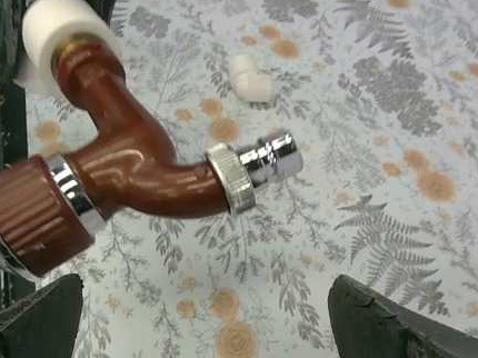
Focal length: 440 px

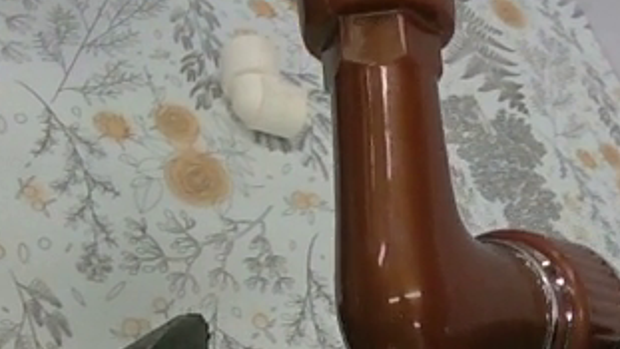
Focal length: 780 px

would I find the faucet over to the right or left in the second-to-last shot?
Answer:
Left.
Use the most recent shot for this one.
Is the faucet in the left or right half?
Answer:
Right.
